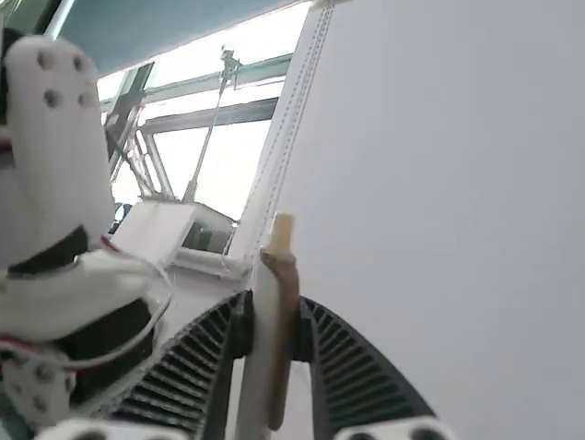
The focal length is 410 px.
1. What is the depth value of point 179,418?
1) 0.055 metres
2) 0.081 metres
2
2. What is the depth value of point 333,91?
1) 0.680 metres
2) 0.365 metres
1
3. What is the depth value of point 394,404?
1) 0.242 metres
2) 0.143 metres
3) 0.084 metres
3
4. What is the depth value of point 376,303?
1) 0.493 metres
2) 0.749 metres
1
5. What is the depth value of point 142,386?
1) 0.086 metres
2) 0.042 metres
1
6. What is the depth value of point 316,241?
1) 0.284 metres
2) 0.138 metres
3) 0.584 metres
3
